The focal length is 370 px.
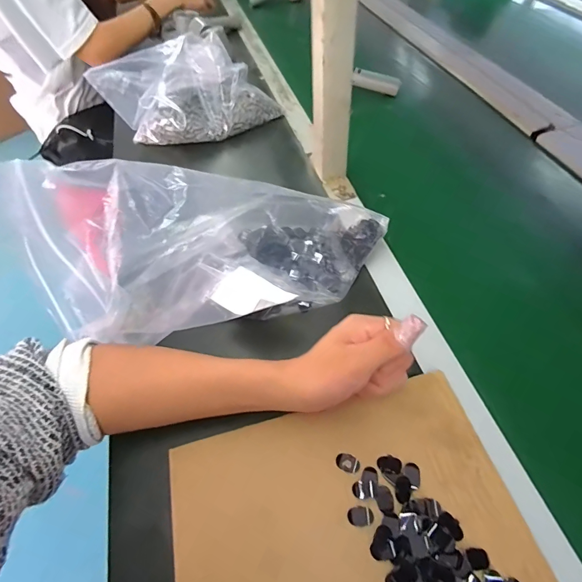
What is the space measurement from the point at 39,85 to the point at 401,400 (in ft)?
3.589

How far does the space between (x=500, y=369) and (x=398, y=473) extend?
1.521ft

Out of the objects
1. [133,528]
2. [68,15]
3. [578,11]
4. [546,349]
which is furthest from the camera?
[578,11]

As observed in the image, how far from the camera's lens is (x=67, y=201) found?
29.4 cm

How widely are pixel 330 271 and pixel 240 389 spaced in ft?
0.599

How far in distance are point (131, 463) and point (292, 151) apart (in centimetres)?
47.4

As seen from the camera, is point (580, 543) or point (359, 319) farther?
point (580, 543)

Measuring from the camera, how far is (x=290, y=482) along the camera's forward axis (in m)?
0.315

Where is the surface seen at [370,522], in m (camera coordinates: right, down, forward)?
(0.062, 0.181, 0.290)

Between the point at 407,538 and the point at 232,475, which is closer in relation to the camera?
the point at 407,538

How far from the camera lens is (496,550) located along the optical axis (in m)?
0.273

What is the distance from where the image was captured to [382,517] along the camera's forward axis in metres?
0.291

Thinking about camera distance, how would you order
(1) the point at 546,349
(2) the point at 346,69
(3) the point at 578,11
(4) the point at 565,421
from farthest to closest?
(3) the point at 578,11
(1) the point at 546,349
(4) the point at 565,421
(2) the point at 346,69

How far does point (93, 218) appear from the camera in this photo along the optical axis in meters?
0.308

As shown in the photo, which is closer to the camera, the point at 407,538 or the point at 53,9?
the point at 407,538

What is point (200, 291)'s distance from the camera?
0.406 m

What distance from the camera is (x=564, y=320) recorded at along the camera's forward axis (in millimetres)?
610

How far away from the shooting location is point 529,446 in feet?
1.895

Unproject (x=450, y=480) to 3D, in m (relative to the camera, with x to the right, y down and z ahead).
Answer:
(0.130, 0.154, 0.303)

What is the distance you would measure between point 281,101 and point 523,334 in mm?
614

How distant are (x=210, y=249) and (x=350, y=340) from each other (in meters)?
0.212

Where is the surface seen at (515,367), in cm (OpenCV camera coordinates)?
(39.2, 13.4, 65.0)

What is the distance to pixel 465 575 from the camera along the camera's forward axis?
10.38 inches
